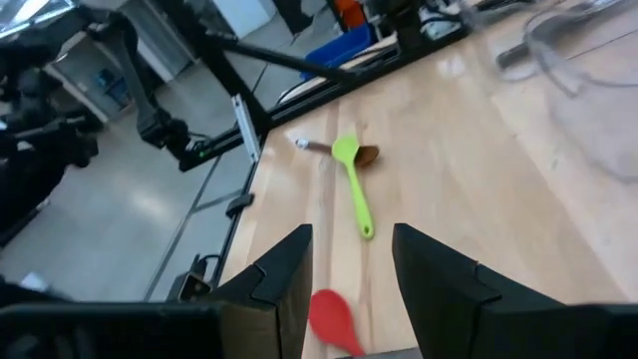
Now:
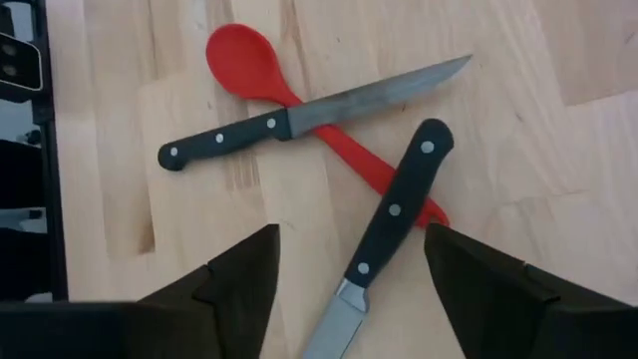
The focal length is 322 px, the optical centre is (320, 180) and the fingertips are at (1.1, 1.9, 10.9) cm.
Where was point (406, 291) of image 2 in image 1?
out of view
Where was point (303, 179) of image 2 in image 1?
out of view
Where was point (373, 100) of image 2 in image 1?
out of view
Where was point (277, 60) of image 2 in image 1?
[353, 323]
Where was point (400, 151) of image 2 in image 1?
out of view
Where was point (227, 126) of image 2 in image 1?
out of view
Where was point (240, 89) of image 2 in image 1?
[324, 335]
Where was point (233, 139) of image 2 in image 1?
out of view
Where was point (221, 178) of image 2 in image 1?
out of view
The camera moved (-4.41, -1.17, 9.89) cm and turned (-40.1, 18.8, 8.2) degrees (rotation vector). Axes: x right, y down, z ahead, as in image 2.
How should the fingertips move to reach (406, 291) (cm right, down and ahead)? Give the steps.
In image 1: out of view, so can't triangulate
Depth ≈ 19.1 cm
Right of the camera = (x - centre x) · depth / focal length = (406 - 320) · 19.1 / 322 = 5.1 cm
Down from the camera = (y - centre y) · depth / focal length = (291 - 180) · 19.1 / 322 = 6.6 cm
From the fingertips = (right, down, depth) - fingertips = (5.1, 6.6, 19.1) - (1.1, 1.9, 10.9) = (4.0, 4.7, 8.2) cm
Would the fingertips close on that exact spot? no
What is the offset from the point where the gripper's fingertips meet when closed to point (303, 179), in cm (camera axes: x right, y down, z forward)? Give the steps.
In image 1: out of view, so can't triangulate
Depth ≈ 21.5 cm
Right of the camera = (x - centre x) · depth / focal length = (303 - 320) · 21.5 / 322 = -1.1 cm
Down from the camera = (y - centre y) · depth / focal length = (179 - 180) · 21.5 / 322 = -0.1 cm
From the fingertips = (right, down, depth) - fingertips = (-1.1, -0.1, 21.5) - (1.1, 1.9, 10.9) = (-2.2, -2.0, 10.6) cm
Would the fingertips close on that exact spot? no
